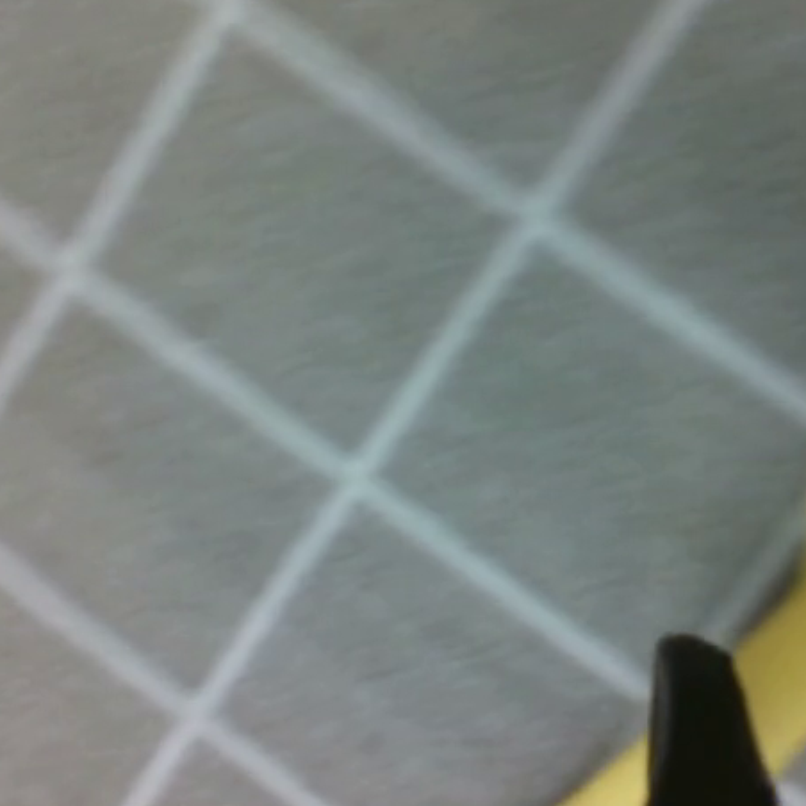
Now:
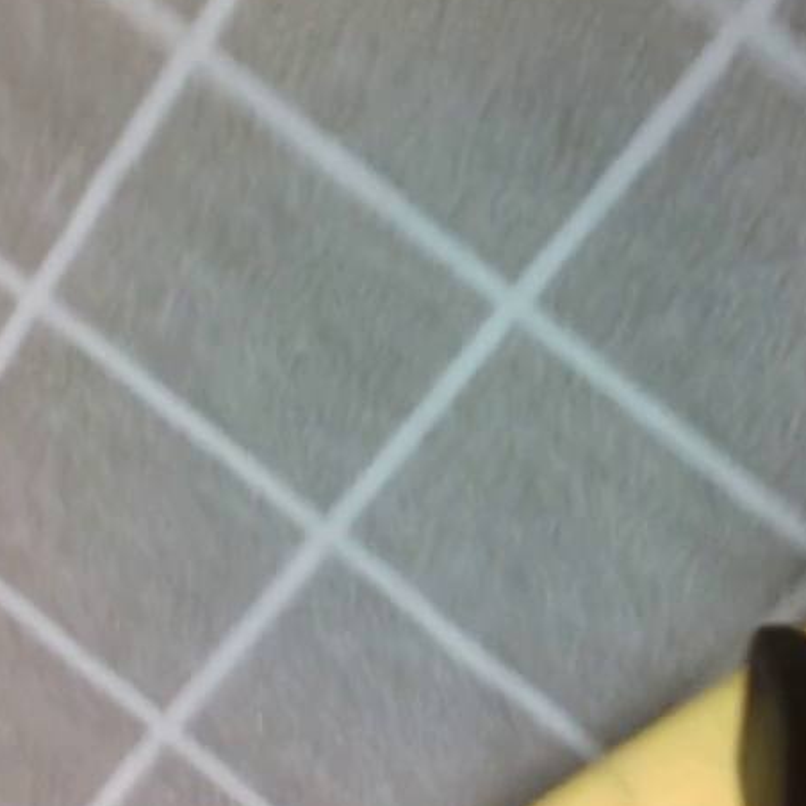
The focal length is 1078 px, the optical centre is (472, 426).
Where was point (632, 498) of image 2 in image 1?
[503, 688]
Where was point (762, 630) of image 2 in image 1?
on the gripper
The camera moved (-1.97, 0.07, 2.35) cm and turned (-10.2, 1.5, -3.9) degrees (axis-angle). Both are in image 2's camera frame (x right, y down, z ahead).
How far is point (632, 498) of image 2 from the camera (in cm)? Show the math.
In image 1: (503, 688)
Lens distortion: small
Corrected for the turn = (503, 688) rotated by (10.2, -1.5, 3.9) degrees = (463, 492)
Parallax in x = 463 - 632 = -169 px
Pixels from centre = 463 - 472 = -9 px
Depth = (focal length × move right - pixels from centre × move ahead) / parallax = (1078 × (-1.97) - (-9) × 2.35) / (-169) = (-2123.66 - (-21.15)) / (-169) = -2102.51 / (-169) = 12.4 cm
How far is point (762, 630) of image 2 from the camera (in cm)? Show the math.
In image 1: it moves with the camera, so can't triangulate
Estimated depth ≈ 11.8 cm
